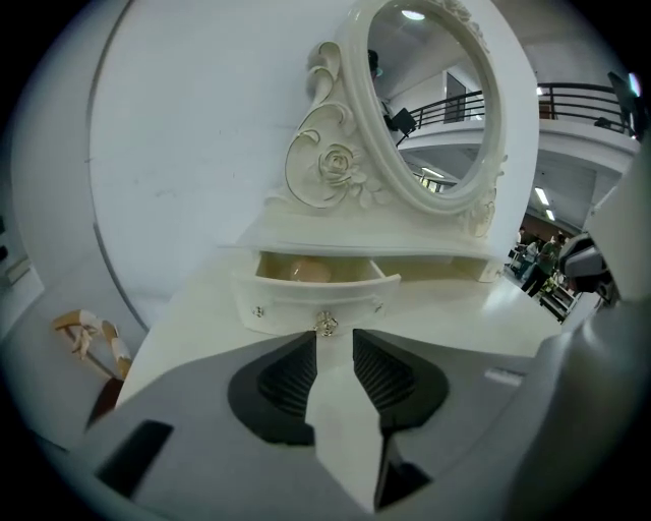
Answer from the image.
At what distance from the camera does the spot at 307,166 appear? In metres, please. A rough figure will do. Maybe 0.24m.
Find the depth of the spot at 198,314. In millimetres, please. About 166mm.
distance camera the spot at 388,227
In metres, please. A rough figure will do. Around 0.32m.
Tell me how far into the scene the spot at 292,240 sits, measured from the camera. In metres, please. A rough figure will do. Depth: 0.19m.
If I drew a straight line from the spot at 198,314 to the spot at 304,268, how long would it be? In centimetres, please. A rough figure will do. Best guess: 17cm.
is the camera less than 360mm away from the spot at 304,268 Yes.
